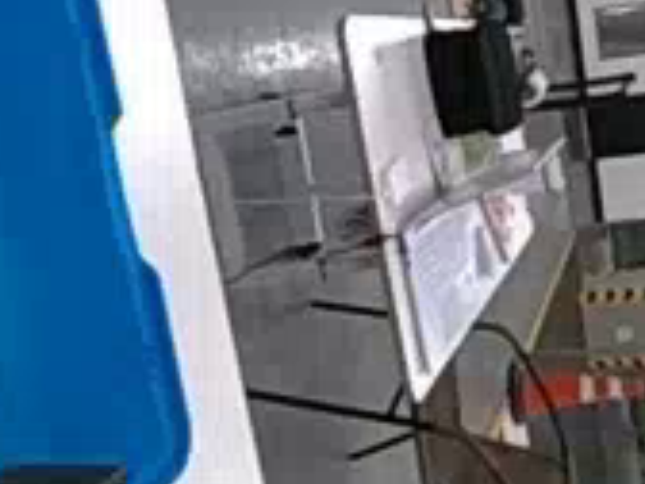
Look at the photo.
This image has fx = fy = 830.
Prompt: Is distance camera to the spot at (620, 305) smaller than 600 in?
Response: Yes.

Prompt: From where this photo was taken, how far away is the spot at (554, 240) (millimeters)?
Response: 7528 mm from the camera.

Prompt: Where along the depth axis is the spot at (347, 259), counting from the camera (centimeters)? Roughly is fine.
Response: I'd estimate 139 cm.

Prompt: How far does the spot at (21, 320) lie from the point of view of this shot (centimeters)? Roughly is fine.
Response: 49 cm, roughly.

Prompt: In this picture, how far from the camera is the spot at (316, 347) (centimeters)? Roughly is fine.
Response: That's 264 cm.

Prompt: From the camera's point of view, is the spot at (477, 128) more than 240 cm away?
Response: No.

